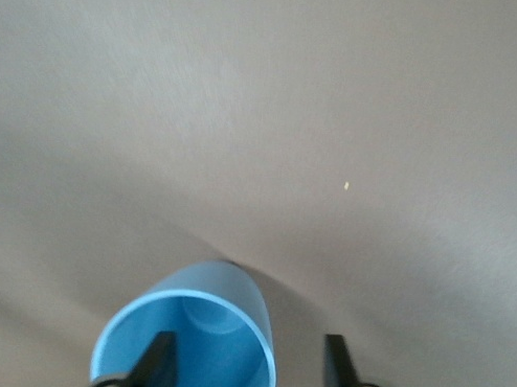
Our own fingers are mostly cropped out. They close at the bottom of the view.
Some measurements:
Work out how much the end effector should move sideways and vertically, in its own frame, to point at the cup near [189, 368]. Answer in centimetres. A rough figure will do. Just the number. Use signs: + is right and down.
[-4, 4]
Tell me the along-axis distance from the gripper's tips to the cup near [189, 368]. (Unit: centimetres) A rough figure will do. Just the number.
8
